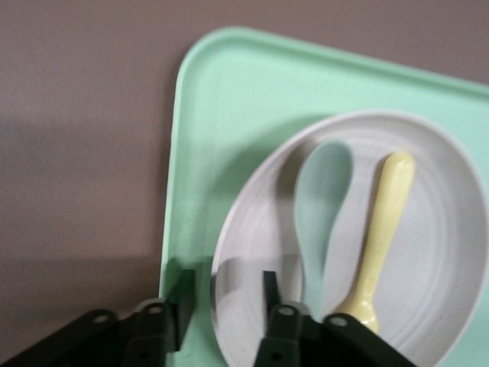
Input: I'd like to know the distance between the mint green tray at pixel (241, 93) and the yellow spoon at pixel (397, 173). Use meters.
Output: 0.111 m
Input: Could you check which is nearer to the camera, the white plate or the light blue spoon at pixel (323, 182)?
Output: the light blue spoon
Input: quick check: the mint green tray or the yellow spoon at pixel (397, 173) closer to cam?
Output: the mint green tray
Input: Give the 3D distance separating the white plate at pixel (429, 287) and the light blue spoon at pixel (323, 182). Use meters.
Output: 0.131 m
